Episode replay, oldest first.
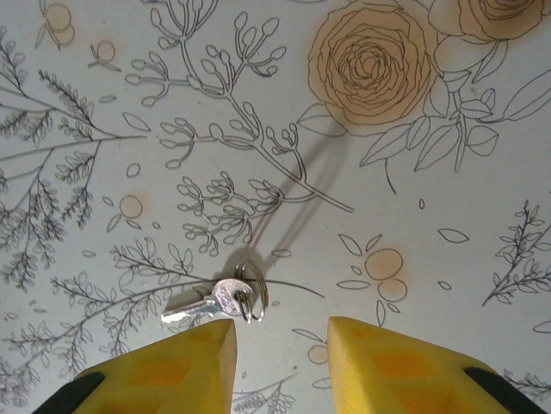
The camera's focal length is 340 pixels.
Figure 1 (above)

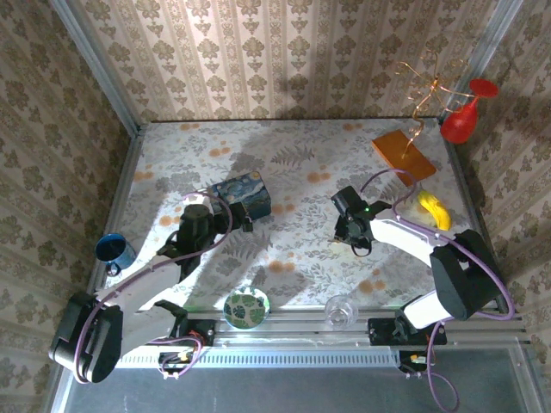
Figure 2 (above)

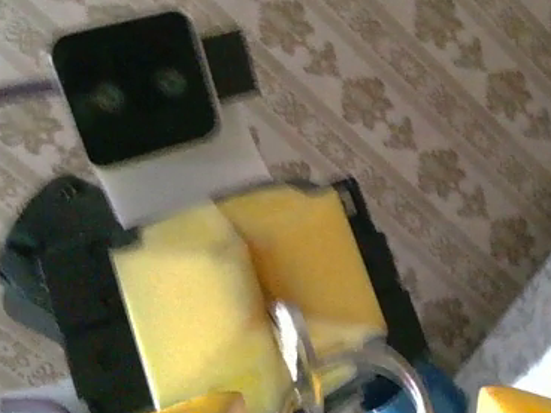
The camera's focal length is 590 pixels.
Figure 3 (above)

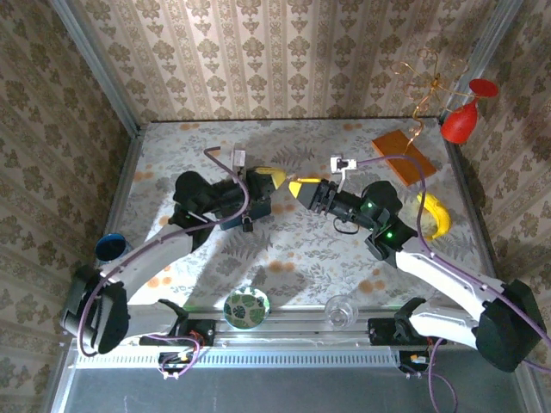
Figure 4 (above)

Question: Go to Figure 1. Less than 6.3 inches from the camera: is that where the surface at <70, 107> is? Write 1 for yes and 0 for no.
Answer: 1

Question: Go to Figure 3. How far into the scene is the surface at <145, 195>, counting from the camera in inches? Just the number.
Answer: 7.6

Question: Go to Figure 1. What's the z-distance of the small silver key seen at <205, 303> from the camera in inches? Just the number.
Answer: 5.1

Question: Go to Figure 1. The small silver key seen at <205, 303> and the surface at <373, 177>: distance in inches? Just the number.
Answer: 3.0

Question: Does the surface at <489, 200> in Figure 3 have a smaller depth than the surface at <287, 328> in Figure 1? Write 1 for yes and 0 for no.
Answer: 0

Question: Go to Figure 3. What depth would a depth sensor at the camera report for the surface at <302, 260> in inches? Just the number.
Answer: 4.5

